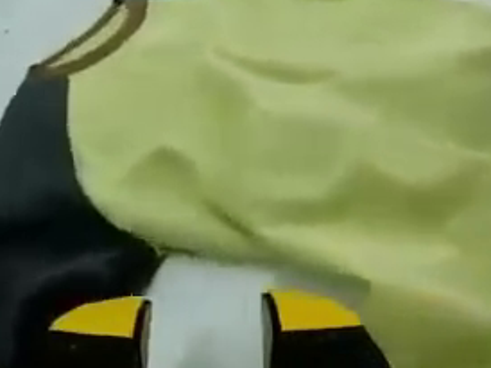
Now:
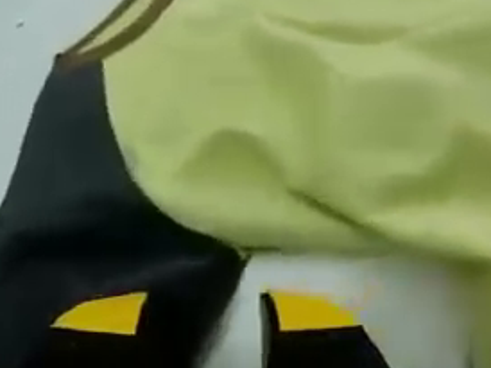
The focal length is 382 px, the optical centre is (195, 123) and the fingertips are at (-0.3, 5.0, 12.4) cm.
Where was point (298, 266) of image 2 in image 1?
[205, 269]
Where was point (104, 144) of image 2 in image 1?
[61, 149]
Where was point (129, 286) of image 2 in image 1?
[66, 274]
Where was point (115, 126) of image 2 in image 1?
[71, 135]
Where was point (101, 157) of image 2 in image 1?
[58, 159]
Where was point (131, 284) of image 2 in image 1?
[68, 272]
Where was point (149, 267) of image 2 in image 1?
[85, 259]
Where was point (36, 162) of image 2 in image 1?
[4, 157]
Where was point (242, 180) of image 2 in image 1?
[171, 192]
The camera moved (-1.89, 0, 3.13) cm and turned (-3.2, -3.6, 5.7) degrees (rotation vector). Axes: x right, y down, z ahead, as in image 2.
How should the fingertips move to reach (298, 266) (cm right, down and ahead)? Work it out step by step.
Same point in image 1: (205, 269)
Lens distortion: too large to triangulate
Estimated depth ≈ 13.7 cm
Right of the camera ≈ 4.0 cm
Down from the camera ≈ 5.5 cm
Offset = (right, down, depth) − fingertips = (4.0, 5.5, 13.7) − (-0.3, 5.0, 12.4) = (4.3, 0.5, 1.3) cm
Between the fingers? maybe
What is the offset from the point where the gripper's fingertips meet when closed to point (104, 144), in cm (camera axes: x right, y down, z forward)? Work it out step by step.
Same point in image 1: (61, 149)
Lens distortion: too large to triangulate
Estimated depth ≈ 20.8 cm
Right of the camera = (x − centre x) × depth ÷ focal length = (104 − 195) × 20.8 ÷ 382 = -5.0 cm
Down from the camera = (y − centre y) × depth ÷ focal length = (144 − 123) × 20.8 ÷ 382 = 1.1 cm
Offset = (right, down, depth) − fingertips = (-5.0, 1.1, 20.8) − (-0.3, 5.0, 12.4) = (-4.7, -3.9, 8.4) cm
Between the fingers? no
